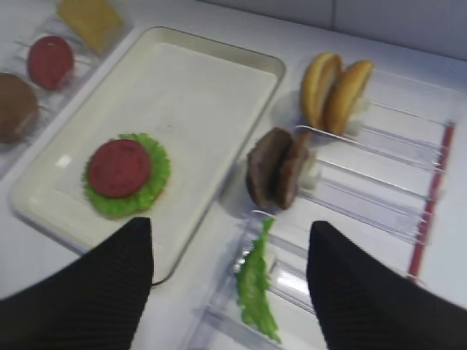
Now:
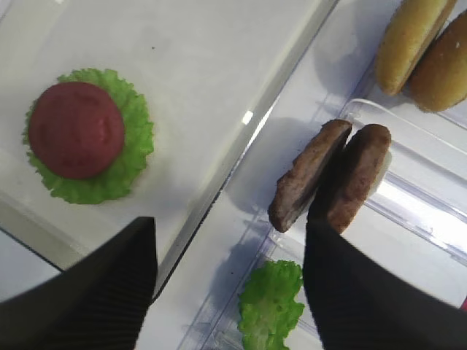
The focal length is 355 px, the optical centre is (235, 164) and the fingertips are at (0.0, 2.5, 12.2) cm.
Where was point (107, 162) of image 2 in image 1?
[139, 183]
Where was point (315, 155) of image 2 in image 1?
[267, 138]
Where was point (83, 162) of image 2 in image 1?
[122, 185]
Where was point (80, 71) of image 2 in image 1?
[123, 134]
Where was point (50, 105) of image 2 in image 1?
[102, 154]
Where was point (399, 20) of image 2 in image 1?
[305, 77]
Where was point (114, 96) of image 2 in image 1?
[145, 146]
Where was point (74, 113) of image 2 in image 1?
[118, 157]
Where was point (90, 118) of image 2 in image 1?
[129, 159]
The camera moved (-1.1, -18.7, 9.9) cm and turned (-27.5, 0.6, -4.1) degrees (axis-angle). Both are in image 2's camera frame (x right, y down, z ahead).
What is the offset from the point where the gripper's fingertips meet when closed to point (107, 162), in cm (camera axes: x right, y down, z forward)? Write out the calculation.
In image 1: (139, 183)
Lens distortion: small
With the camera's turn undone = (139, 183) rotated by (27.5, -0.6, 4.1) degrees = (130, -6)
Shift in y = -6 − 162 = -168 px
Pixels from centre = -6 − 164 = -170 px
Depth = (focal length × move down − pixels from centre × move ahead) / shift = (355 × (-18.7) − (-170) × 9.9) / (-168) = (-6638.5 − (-1683)) / (-168) = -4955.5 / (-168) = 29.5 cm
Right of the camera = (x − centre x) × depth / focal length = (107 − 235) × 29.5 / 355 = -10.6 cm
Down from the camera = (y − centre y) × depth / focal length = (162 − 164) × 29.5 / 355 = -0.2 cm
Offset = (right, down, depth) − fingertips = (-10.6, -0.2, 29.5) − (0.0, 2.5, 12.2) = (-10.6, -2.7, 17.3) cm
Would closing now pinch that exact spot? no
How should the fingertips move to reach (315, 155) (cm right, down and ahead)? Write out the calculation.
In image 1: (267, 138)
Lens distortion: small
With the camera's turn undone = (267, 138) rotated by (27.5, -0.6, 4.1) degrees = (277, -52)
Shift in y = -52 − 155 = -207 px
Pixels from centre = -52 − 164 = -216 px
Depth = (focal length × move down − pixels from centre × move ahead) / shift = (355 × (-18.7) − (-216) × 9.9) / (-207) = (-6638.5 − (-2138.4)) / (-207) = -4500.1 / (-207) = 21.7 cm
Right of the camera = (x − centre x) × depth / focal length = (315 − 235) × 21.7 / 355 = 4.9 cm
Down from the camera = (y − centre y) × depth / focal length = (155 − 164) × 21.7 / 355 = -0.6 cm
Offset = (right, down, depth) − fingertips = (4.9, -0.6, 21.7) − (0.0, 2.5, 12.2) = (4.9, -3.1, 9.5) cm
Would closing now pinch that exact spot? no
